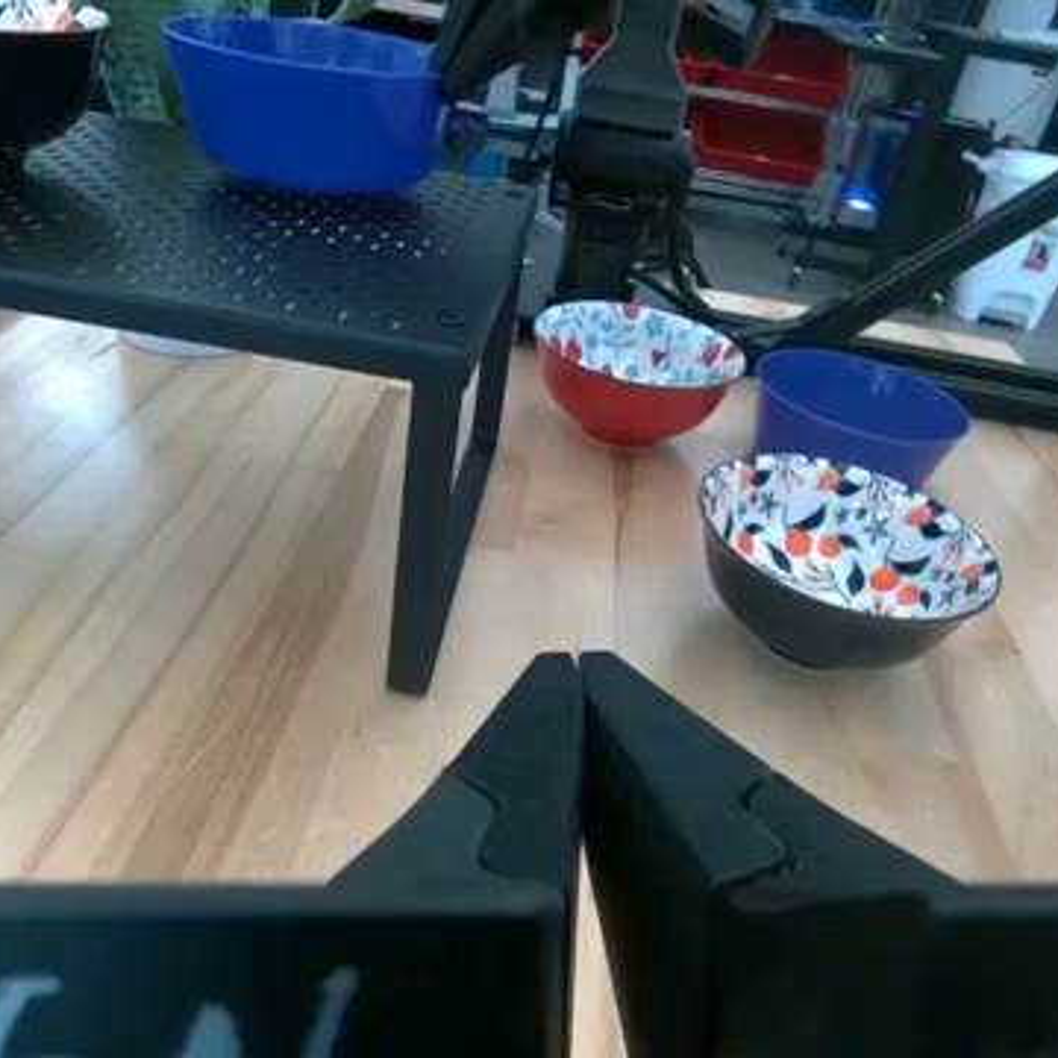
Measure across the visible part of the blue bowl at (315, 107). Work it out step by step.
Real span ≈ 9.7 cm
Opposite edges: (184, 97), (442, 115)
Span in pixels = √((442 - 184)² + (115 - 97)²) = 259 px
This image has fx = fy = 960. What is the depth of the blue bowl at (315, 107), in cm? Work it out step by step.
Depth = focal length × real span / span in pixels = 960 × 9.7 / 259 = 36.0 cm
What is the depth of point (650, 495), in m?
0.498
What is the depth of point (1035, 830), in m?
0.333
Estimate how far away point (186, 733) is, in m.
0.316
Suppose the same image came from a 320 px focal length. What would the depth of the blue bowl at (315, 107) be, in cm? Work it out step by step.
Depth = focal length × real span / span in pixels = 320 × 9.7 / 259 = 12.0 cm
